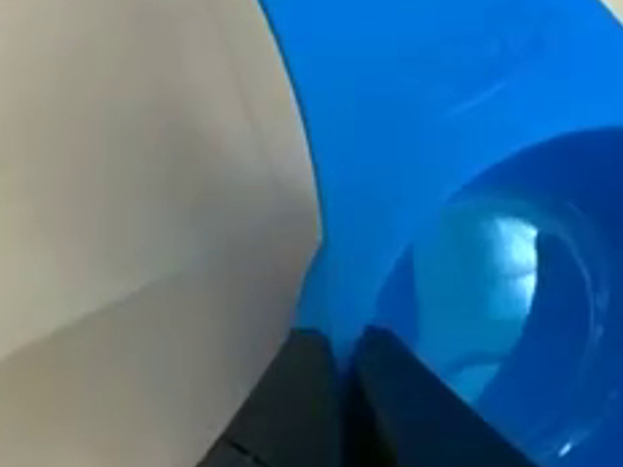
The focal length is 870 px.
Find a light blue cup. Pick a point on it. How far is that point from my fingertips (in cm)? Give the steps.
Where the fingertips would meet: pixel (320, 374), depth ≈ 10.9 cm
Light blue cup: pixel (605, 258), depth ≈ 13.5 cm
Forward = object depth - fingertip depth = 13.5 - 10.9 = 2.6 cm
Right of the fingertips ≈ 4.7 cm
Down from the fingertips ≈ -1.3 cm
Total distance = √(forward² + right² + down²) = √(2.6² + 4.7² + (-1.3)²) = 5.5 cm
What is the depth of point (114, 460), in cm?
12.1
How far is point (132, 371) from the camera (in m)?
0.124
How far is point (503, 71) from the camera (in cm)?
10.2
